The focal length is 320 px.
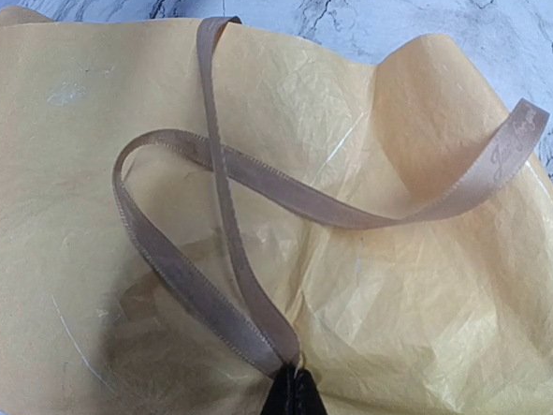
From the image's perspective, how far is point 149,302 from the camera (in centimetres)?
9.9

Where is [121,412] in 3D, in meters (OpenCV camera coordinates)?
(-0.058, 0.074, 0.089)

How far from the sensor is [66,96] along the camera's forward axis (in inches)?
4.97

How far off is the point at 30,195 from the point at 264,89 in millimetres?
112

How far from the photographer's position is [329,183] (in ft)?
0.335

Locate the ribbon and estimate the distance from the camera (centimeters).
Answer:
(268, 180), 10.4 centimeters

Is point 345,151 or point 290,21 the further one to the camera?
point 290,21

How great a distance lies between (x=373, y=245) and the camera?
0.089 meters

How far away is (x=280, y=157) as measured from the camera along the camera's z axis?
105 mm

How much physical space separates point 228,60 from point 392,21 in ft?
0.253

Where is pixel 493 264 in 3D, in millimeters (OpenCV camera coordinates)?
(57, 15, 69)

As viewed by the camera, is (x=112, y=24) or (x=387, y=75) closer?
(x=387, y=75)

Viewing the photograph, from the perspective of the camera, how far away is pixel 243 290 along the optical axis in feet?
0.316

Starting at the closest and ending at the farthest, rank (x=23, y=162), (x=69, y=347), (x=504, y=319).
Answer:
(x=504, y=319)
(x=69, y=347)
(x=23, y=162)

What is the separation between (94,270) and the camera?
0.101 meters

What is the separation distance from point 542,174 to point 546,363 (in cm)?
5.1

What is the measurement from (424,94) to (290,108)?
0.149 ft

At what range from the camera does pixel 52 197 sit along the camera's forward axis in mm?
113
